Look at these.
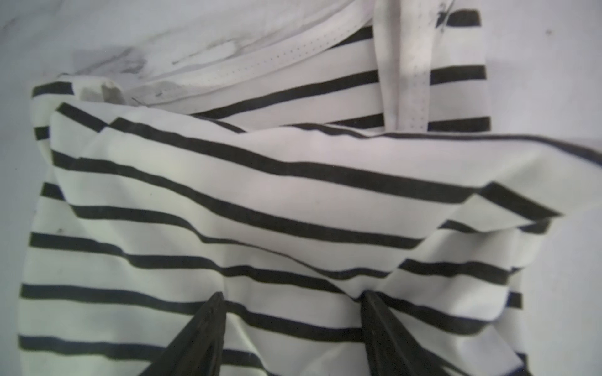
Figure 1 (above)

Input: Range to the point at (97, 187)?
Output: about 8.8 centimeters
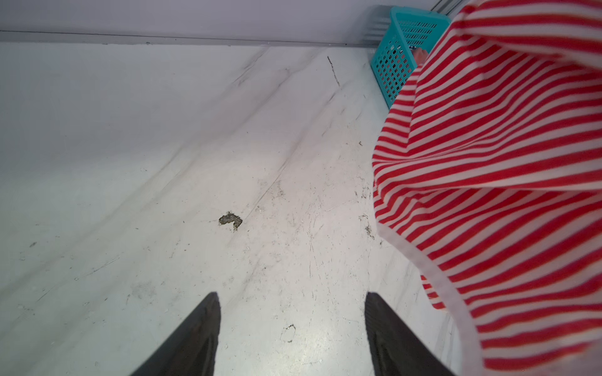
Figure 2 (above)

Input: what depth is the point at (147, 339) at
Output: about 23.5 centimeters
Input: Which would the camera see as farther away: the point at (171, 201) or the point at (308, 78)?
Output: the point at (308, 78)
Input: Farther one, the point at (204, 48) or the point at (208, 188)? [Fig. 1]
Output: the point at (204, 48)
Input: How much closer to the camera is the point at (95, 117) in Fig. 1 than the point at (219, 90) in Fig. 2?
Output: 25.3 centimeters
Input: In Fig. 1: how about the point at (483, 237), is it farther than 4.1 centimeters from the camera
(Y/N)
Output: Y
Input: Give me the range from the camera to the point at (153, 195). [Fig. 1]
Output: about 8.6 centimeters
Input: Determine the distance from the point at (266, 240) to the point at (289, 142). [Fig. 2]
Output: about 16.1 centimeters
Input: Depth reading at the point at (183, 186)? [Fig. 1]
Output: about 8.1 centimeters
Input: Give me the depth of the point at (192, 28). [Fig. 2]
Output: about 34.5 centimeters
